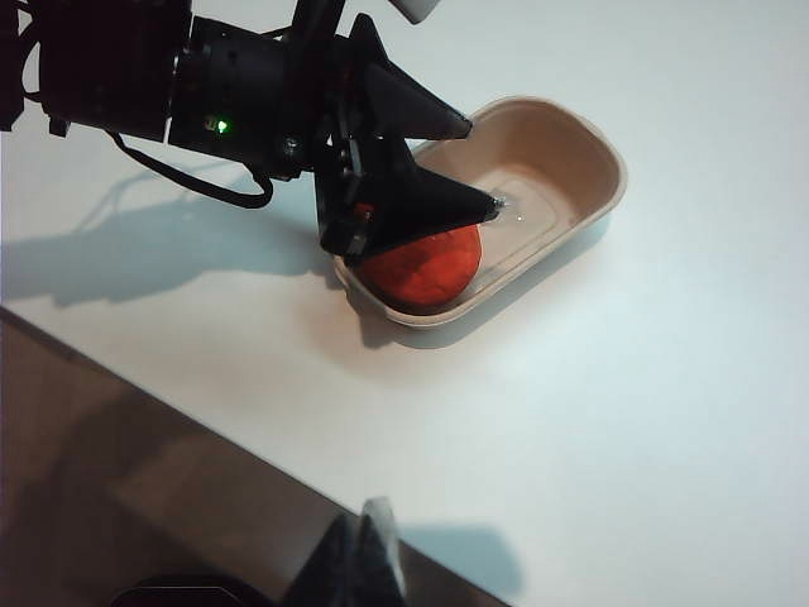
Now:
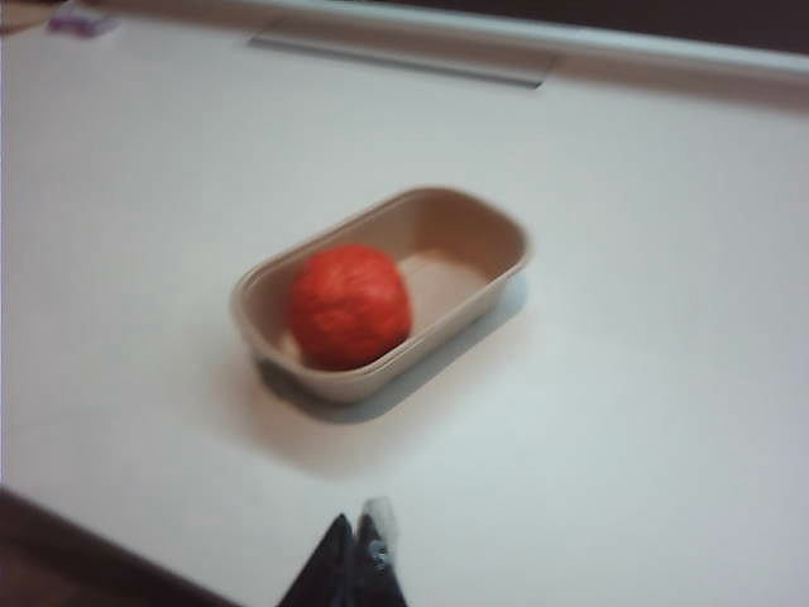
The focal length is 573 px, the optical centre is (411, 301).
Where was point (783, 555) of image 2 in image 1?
out of view
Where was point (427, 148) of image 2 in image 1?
[525, 26]
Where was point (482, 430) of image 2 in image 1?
[545, 369]
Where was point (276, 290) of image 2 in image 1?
hidden
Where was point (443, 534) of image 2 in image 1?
[499, 462]
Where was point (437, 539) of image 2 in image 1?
[494, 465]
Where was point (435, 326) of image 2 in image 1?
[515, 273]
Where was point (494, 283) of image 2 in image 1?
[580, 230]
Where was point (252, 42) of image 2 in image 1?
out of view
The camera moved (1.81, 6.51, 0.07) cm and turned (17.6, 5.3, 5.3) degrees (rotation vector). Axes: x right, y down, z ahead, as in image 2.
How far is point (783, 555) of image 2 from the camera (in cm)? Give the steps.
Match in image 1: out of view, so can't triangulate
Depth by eye: about 27.1 cm
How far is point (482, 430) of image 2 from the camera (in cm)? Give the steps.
Match in image 1: (545, 369)
Lens distortion: small
Corrected for the turn = (545, 369) rotated by (-17.6, -5.3, -5.3) degrees = (513, 546)
Disparity in y = 546 - 430 = 116 px
Pixels from centre = 546 - 301 = 245 px
Depth = (focal length * move down - pixels from centre * move ahead) / disparity = (573 * 6.51 - 245 * 0.07) / 116 = (3730.23 - 17.15) / 116 = 3713.08 / 116 = 32.0 cm
